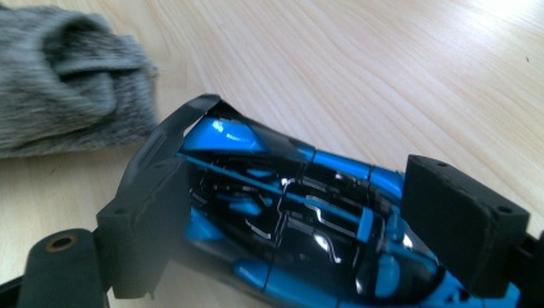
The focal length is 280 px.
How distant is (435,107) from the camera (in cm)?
16.6

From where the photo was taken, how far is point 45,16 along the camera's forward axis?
12.1cm

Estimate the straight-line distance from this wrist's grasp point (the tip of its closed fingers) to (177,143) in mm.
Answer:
49

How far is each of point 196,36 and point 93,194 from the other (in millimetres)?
128

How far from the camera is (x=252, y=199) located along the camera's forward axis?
4.01 inches

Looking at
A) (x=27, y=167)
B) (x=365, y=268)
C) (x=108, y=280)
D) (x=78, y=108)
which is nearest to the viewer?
(x=108, y=280)

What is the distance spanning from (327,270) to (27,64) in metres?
0.14

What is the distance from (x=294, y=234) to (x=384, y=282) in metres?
0.04

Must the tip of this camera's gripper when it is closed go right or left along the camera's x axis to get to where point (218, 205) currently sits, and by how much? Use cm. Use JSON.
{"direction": "left", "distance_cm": 2.8}

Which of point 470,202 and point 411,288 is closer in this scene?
point 470,202

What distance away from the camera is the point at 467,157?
0.486ft

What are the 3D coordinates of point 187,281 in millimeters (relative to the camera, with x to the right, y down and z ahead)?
(-35, 54, 116)

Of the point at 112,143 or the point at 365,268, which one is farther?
the point at 112,143

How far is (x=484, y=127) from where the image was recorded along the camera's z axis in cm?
15.8

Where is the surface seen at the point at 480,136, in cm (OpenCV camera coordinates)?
(11.7, -0.9, 15.5)

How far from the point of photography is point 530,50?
19.2cm

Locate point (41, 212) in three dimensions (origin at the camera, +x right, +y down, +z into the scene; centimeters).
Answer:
(-11.0, 2.8, 13.2)

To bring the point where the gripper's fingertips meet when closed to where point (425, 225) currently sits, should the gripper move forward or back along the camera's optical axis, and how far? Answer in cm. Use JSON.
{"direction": "back", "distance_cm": 3.3}

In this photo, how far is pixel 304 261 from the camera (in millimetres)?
93

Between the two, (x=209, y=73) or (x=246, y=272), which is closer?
(x=246, y=272)

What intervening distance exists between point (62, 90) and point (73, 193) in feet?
0.17

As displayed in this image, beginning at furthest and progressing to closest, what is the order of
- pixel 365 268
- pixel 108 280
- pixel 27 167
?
pixel 27 167, pixel 365 268, pixel 108 280

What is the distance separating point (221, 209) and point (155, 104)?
97 mm

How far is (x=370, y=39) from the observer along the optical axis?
0.20 meters

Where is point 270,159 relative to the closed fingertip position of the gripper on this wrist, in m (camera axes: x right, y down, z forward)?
(-0.009, -0.004, 0.000)

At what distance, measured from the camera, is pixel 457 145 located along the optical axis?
5.98 inches

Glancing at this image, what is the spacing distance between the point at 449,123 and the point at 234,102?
0.13 m
